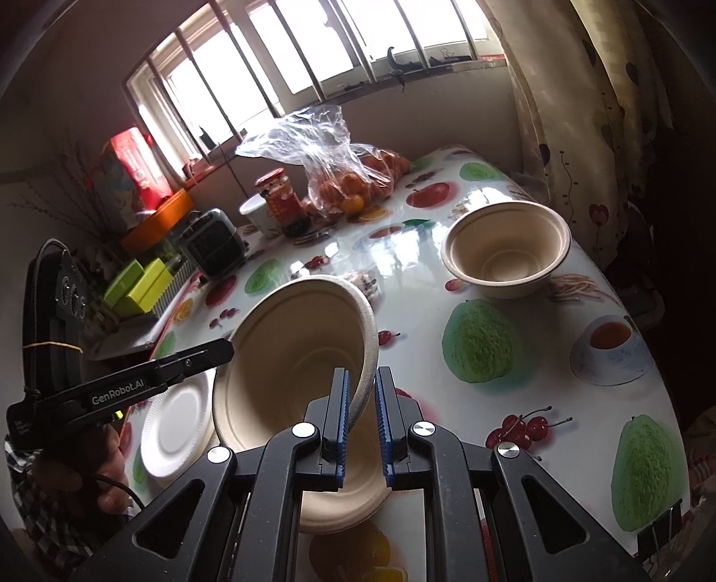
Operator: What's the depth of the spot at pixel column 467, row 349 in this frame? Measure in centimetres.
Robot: 22.9
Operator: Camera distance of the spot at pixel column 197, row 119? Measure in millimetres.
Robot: 613
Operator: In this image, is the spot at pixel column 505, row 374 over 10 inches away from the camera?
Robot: No
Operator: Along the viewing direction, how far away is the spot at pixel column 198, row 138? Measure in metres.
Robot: 0.649
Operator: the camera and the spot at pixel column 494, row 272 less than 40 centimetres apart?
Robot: Yes
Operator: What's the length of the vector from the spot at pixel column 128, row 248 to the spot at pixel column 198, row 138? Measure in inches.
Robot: 17.5
